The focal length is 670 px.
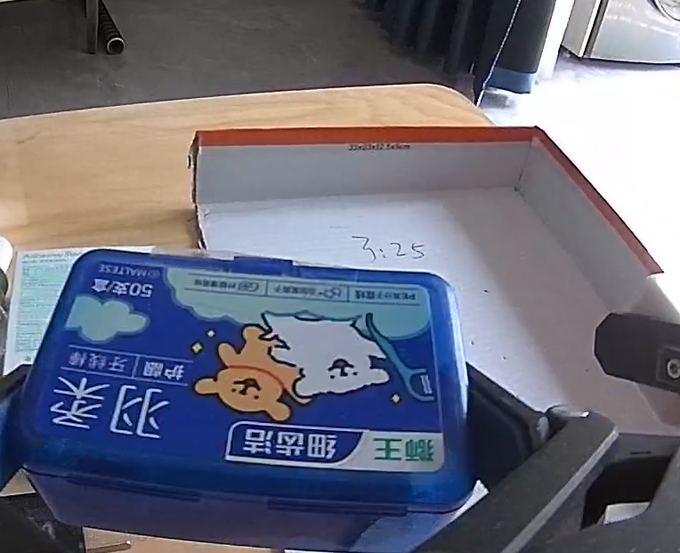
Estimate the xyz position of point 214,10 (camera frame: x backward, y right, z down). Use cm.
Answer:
(-143.2, -27.9, -61.4)

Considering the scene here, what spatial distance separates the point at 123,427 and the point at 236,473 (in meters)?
0.02

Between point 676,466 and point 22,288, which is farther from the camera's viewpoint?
point 22,288

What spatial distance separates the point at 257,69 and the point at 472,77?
44.4cm

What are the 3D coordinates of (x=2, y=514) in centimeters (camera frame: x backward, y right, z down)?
(-6.7, -3.8, 2.9)

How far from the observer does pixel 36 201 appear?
33.9 centimetres

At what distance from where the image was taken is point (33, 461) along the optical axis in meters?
0.10

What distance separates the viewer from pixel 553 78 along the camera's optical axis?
4.897ft

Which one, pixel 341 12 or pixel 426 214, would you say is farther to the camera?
pixel 341 12

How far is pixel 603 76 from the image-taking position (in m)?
1.59

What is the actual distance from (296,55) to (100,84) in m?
0.42

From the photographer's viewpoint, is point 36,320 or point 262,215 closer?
point 36,320

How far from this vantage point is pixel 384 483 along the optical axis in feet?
0.34

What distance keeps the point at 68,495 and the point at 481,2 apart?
129.9cm

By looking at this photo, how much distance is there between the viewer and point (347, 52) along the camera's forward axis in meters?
1.38

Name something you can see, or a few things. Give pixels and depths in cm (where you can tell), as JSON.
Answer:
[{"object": "blue floss box", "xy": [248, 380]}, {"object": "counter", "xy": [88, 184], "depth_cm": 35.6}]

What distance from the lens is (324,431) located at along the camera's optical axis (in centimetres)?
10.6

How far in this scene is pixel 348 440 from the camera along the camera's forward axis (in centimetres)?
10.6
